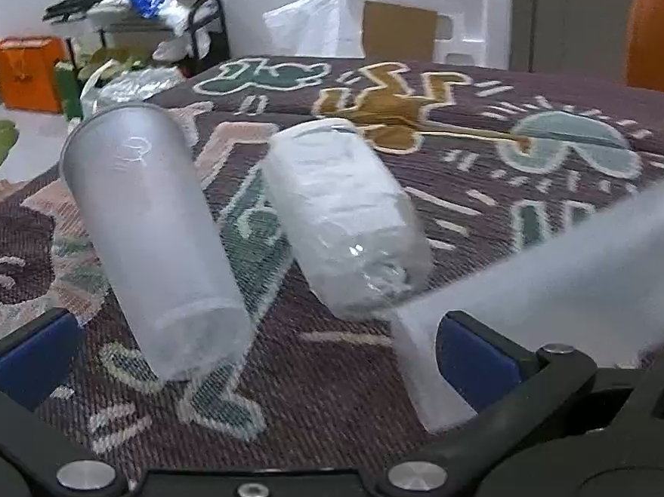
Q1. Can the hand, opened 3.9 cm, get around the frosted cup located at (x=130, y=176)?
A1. No.

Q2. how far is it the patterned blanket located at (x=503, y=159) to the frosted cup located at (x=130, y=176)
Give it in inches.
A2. Looks like 10.3 in.

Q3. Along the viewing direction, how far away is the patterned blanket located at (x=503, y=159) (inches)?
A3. That's 14.9 in.

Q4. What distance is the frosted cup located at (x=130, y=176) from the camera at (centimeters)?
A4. 29.5 cm or so.

